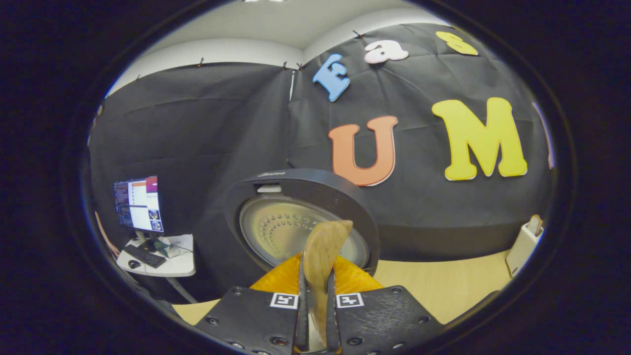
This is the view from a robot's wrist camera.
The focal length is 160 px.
[request] i need the depth for the point at x=187, y=151
[cm]
[reply] 72.9 cm.
[request] I'm trying to figure out how much farther back the point at x=296, y=86 is than the point at x=205, y=99. Any idea? [cm]
[reply] 32.7 cm.
[request] How far back from the lens is the point at x=430, y=244? [cm]
[reply] 46.4 cm.
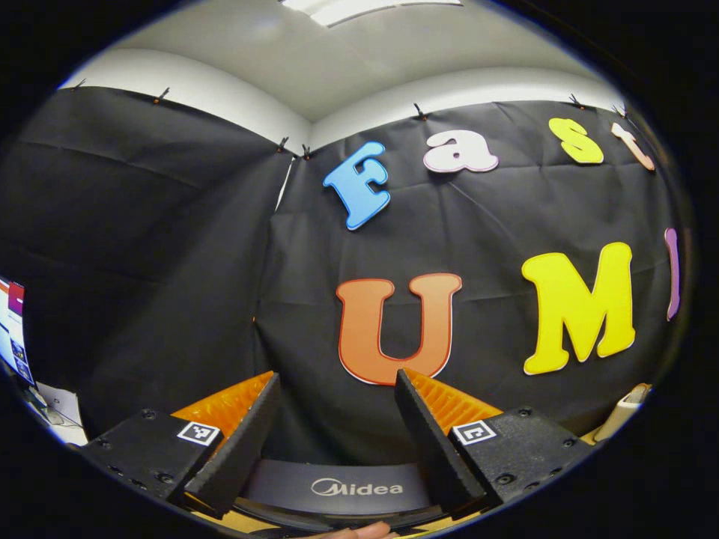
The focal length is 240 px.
[request] i need the depth for the point at x=510, y=205
[cm]
[reply] 46.3 cm.
[request] I'm trying to figure out how much farther back the point at x=192, y=358 is than the point at x=439, y=392. Any idea? [cm]
[reply] 36.2 cm.
[request] How far back from the lens is the point at x=275, y=146? [cm]
[reply] 83.6 cm.
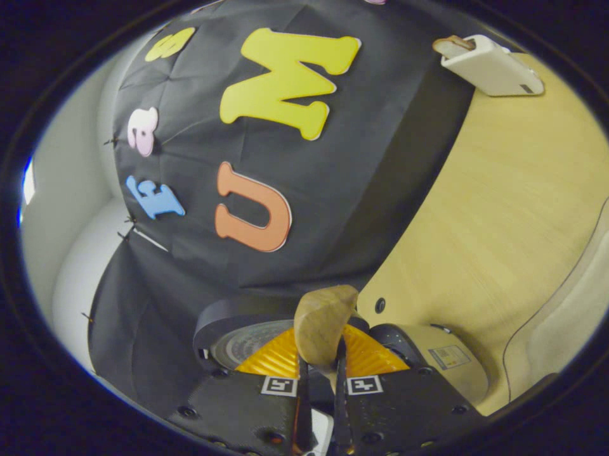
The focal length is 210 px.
[request] i need the depth for the point at x=342, y=272
[cm]
[reply] 83.2 cm.
[request] I'm trying to figure out how much farther back the point at x=492, y=257 is than the point at x=243, y=373. Any idea? [cm]
[reply] 18.8 cm.
[request] How far back from the lens is the point at x=479, y=335? [cm]
[reply] 20.1 cm.
